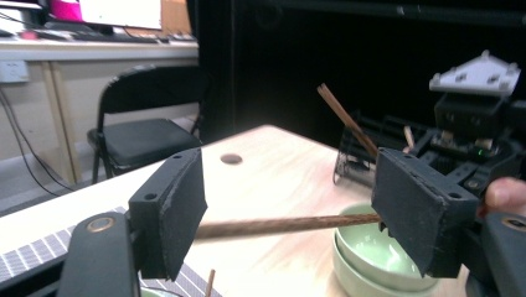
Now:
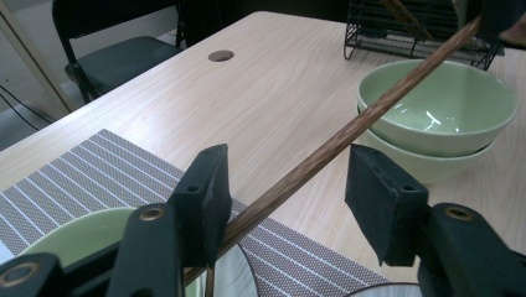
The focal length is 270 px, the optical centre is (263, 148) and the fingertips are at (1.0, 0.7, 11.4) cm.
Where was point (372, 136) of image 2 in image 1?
[342, 262]
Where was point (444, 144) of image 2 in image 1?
[395, 280]
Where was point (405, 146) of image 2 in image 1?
[368, 275]
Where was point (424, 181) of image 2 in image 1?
out of view
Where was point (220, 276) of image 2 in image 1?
out of view
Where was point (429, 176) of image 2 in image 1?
out of view
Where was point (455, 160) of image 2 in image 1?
[405, 295]
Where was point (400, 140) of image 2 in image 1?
[364, 270]
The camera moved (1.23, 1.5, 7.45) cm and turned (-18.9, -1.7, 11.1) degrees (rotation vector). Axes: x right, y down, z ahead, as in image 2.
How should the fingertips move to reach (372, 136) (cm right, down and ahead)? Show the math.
Match in image 1: (342, 262)
Lens distortion: small
Without the rotation = (342, 262) rotated by (18.9, 1.7, -11.1) degrees = (356, 151)
Disparity in x = 356 − 372 = -16 px
Pixels from centre = 356 − 263 = 93 px
Depth = (focal length × move right − pixels from centre × move ahead) ÷ disparity = (270 × 1.23 − 93 × 7.45) ÷ (-16) = (332.1 − 692.85) ÷ (-16) = -360.75 ÷ (-16) = 22.5 cm
Right of the camera = (x − centre x) × depth ÷ focal length = (372 − 263) × 22.5 ÷ 270 = 9.1 cm
Down from the camera = (y − centre y) × depth ÷ focal length = (136 − 148) × 22.5 ÷ 270 = -1.0 cm
From the fingertips = (right, down, depth) − fingertips = (9.1, -1.0, 22.5) − (1.0, 0.7, 11.4) = (8.1, -1.7, 11.1) cm
Between the fingers? no
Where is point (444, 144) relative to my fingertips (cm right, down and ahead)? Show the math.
Match in image 1: (395, 280)
Lens distortion: small
Without the rotation = (395, 280) rotated by (18.9, 1.7, -11.1) degrees = (407, 158)
Disparity in x = 407 − 444 = -37 px
Pixels from centre = 407 − 263 = 144 px
Depth = (focal length × move right − pixels from centre × move ahead) ÷ disparity = (270 × 1.23 − 144 × 7.45) ÷ (-37) = (332.1 − 1072.8) ÷ (-37) = -740.7 ÷ (-37) = 20.0 cm
Right of the camera ≈ 13.6 cm
Down from the camera ≈ -0.3 cm
From the fingertips = (right, down, depth) − fingertips = (13.6, -0.3, 20.0) − (1.0, 0.7, 11.4) = (12.6, -1.0, 8.6) cm
Between the fingers? no
